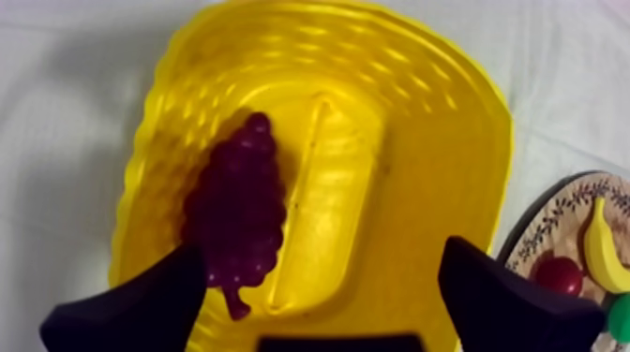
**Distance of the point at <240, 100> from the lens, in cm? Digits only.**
26

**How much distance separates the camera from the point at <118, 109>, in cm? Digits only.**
25

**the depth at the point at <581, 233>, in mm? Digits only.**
318

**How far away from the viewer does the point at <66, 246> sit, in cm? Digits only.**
25

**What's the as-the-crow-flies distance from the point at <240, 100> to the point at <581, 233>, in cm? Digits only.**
37

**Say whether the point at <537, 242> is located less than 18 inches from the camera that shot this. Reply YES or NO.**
YES.

